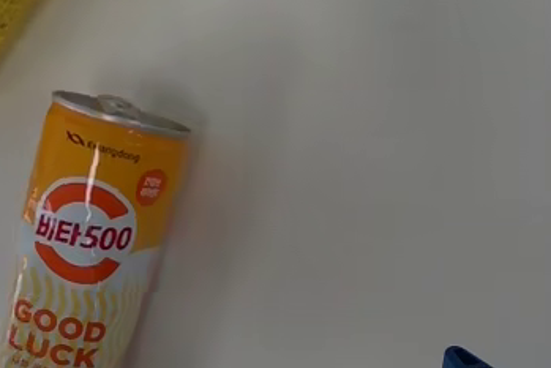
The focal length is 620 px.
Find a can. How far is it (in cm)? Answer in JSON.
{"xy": [98, 202], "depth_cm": 20.2}
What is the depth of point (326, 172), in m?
0.222
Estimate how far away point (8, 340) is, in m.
0.215
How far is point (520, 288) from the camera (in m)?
0.198
